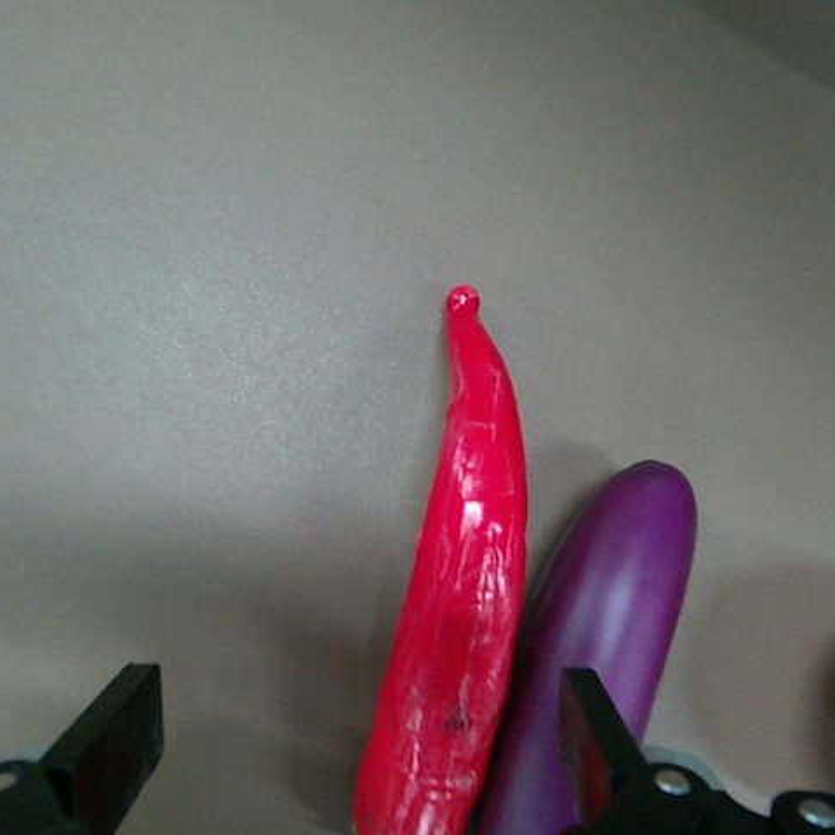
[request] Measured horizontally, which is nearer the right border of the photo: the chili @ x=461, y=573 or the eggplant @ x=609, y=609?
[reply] the eggplant
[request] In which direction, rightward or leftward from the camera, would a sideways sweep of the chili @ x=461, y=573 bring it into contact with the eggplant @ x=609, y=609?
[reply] rightward
